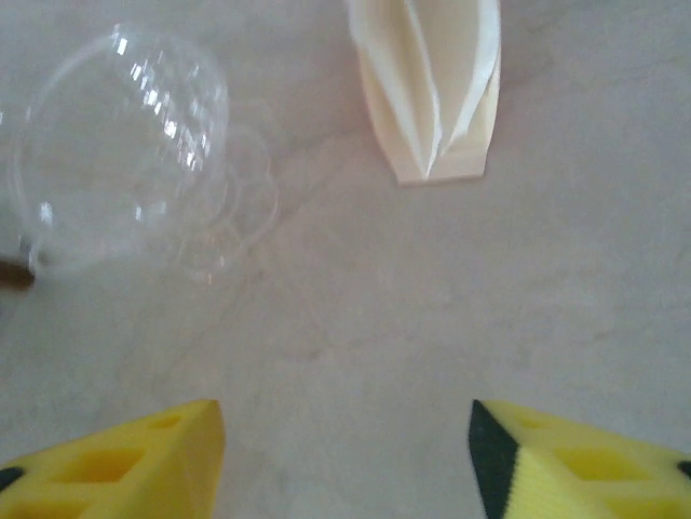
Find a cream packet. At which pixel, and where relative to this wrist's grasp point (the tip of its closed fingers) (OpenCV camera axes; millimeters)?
(432, 88), offset (39, -111, 93)

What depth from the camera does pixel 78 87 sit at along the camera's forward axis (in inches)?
7.86

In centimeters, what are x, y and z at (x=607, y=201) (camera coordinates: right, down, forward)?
(13.4, -3.0, 21.1)

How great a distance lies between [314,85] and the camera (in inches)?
10.28

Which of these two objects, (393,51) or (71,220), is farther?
(71,220)

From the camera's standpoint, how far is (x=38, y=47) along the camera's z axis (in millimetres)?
320

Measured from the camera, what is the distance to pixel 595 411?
0.628ft

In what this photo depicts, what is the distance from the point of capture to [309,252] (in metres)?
0.237

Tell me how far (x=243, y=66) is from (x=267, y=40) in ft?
0.077

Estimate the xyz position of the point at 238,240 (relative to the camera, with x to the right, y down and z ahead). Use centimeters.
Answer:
(-6.0, -1.2, 24.7)

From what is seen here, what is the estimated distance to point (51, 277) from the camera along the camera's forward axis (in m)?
0.269

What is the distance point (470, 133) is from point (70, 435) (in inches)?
10.80

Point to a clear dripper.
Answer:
(120, 142)

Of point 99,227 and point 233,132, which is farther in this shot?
point 233,132

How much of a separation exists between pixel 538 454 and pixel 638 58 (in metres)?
0.246

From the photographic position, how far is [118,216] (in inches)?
9.85

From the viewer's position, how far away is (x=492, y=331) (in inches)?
8.20

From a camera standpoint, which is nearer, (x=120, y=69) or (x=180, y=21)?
(x=120, y=69)

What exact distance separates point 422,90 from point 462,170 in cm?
5.6
